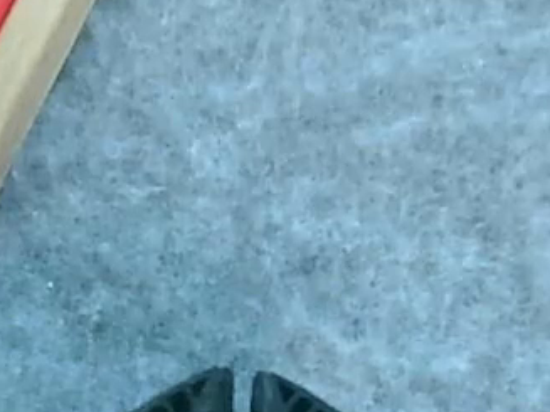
Q: What is the distance between the camera and pixel column 424, row 132?
A: Its depth is about 14.3 centimeters.
Q: What's the distance to pixel column 76, row 306 from the camera position?
A: About 14.1 centimeters.
Q: How far is pixel column 404, row 407 located from pixel column 497, row 222?
A: Approximately 3.8 centimeters.
Q: What's the depth of pixel column 394, row 313 in this frame?
A: Its depth is about 13.7 centimeters.
Q: I want to know how far pixel column 497, row 222 is from the camera.
A: About 13.8 centimeters.
Q: Pixel column 142, row 169 is how far from the camera?
A: Roughly 14.5 centimeters from the viewpoint.
